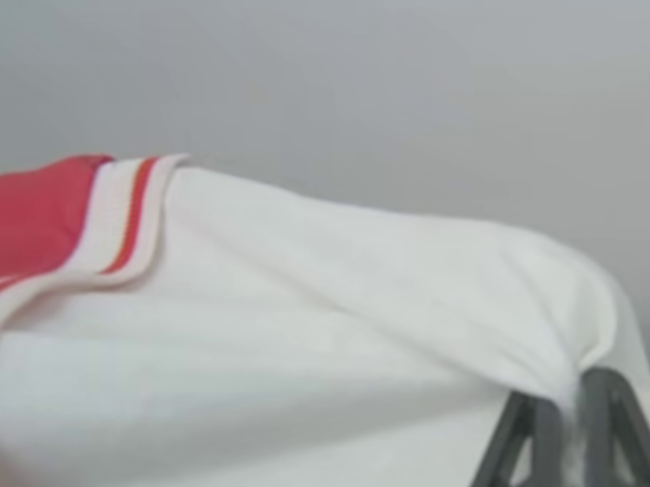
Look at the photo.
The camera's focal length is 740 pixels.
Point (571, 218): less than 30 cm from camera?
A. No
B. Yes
A
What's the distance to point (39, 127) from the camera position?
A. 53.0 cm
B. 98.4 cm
A
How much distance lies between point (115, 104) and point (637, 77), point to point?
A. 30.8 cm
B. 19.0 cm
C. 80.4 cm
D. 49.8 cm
A
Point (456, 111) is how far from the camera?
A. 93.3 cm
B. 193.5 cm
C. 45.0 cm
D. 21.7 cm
C
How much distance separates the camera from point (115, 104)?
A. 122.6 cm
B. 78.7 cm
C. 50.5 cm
C
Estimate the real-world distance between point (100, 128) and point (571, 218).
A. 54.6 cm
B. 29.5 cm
B
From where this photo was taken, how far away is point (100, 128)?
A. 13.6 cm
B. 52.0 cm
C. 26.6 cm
B
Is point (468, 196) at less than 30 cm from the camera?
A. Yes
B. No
B
